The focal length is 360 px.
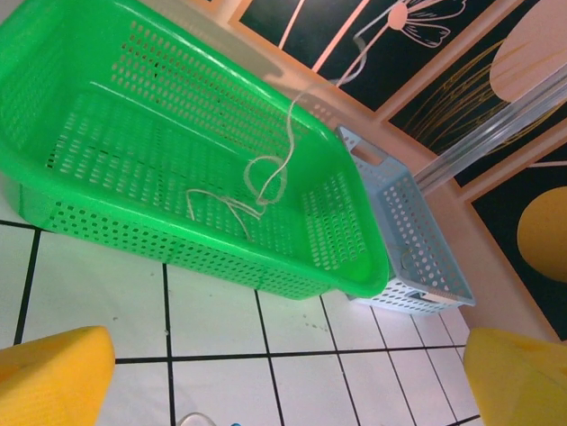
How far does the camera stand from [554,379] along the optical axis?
0.214 feet

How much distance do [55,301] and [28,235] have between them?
55 mm

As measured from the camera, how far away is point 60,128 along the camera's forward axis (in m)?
0.324

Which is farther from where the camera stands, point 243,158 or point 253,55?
point 253,55

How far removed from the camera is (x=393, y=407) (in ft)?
1.334

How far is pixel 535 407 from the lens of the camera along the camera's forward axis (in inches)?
2.74

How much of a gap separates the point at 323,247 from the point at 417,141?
1.466 feet

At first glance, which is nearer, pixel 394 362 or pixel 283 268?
pixel 283 268

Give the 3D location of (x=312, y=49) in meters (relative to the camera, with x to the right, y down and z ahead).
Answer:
(0.044, -0.244, 0.531)

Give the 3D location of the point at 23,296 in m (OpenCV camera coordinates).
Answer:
(-0.174, 0.056, 0.235)

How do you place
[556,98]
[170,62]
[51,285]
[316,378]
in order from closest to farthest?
[51,285], [316,378], [170,62], [556,98]

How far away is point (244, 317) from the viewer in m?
0.344

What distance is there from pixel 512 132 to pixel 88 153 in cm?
78.7

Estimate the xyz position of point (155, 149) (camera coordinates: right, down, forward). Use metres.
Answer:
(-0.140, -0.070, 0.388)

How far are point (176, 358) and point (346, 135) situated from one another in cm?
44.4

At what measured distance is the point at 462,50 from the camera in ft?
1.951

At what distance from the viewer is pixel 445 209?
82.2cm

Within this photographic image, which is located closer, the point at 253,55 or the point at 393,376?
the point at 393,376

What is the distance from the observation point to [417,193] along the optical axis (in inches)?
25.96

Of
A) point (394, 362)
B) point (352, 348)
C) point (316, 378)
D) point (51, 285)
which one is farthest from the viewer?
point (394, 362)

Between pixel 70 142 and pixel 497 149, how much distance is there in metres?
0.796

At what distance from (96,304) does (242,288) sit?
0.141 metres

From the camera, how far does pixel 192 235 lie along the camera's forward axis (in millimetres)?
233
